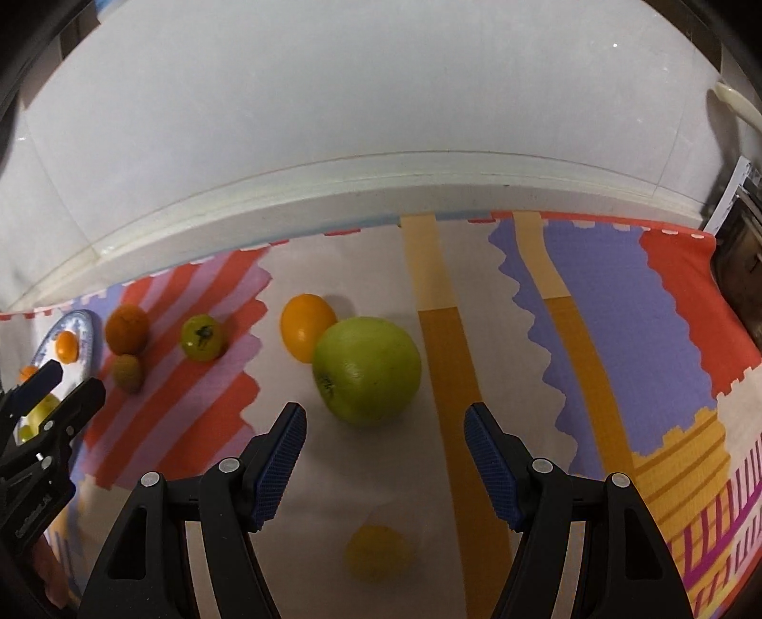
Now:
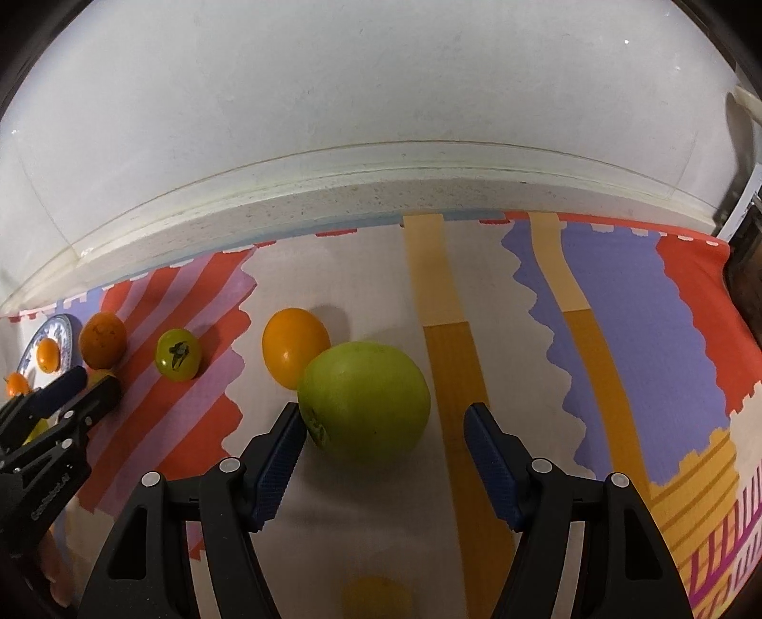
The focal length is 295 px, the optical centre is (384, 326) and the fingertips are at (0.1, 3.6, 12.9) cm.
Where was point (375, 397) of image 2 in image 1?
[377, 356]
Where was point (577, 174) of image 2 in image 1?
[559, 176]
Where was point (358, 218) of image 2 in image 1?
[361, 220]
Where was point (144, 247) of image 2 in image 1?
[165, 246]
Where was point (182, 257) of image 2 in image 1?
[202, 255]
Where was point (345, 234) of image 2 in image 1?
[349, 234]
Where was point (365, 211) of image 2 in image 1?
[368, 214]
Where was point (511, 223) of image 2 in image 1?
[496, 221]
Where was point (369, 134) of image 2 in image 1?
[370, 146]
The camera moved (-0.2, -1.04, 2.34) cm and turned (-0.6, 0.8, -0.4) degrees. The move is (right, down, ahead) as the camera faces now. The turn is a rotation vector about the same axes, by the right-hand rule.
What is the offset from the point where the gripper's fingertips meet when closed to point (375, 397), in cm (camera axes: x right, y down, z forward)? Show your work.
Match in image 1: (377, 356)
Lens distortion: small
With the camera's turn undone = (377, 356) rotated by (0.6, -0.8, 0.4) degrees = (373, 353)
Parallax in y = 353 - 397 = -44 px
Pixels from centre = 353 - 326 = 27 px
Depth = (focal length * move down - pixels from centre * move ahead) / parallax = (295 * (-1.04) - 27 * 2.34) / (-44) = (-306.8 - 63.18) / (-44) = -369.98 / (-44) = 8.4 cm
Right of the camera = (x - centre x) * depth / focal length = (375 - 384) * 8.4 / 295 = -0.3 cm
Down from the camera = (y - centre y) * depth / focal length = (397 - 326) * 8.4 / 295 = 2.0 cm
From the fingertips = (right, down, depth) - fingertips = (-0.3, 2.0, 8.4) - (0.1, 3.6, 12.9) = (-0.4, -1.6, -4.5) cm
Would the fingertips close on that exact spot? no
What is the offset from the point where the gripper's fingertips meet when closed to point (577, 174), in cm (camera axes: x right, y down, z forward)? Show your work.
Match in image 1: (559, 176)
Lens distortion: too large to triangulate
Estimated depth: about 15.3 cm
Right of the camera: about 13.5 cm
Down from the camera: about -10.7 cm
From the fingertips = (right, down, depth) - fingertips = (13.5, -10.7, 15.3) - (0.1, 3.6, 12.9) = (13.4, -14.3, 2.4) cm
Would the fingertips close on that exact spot? no
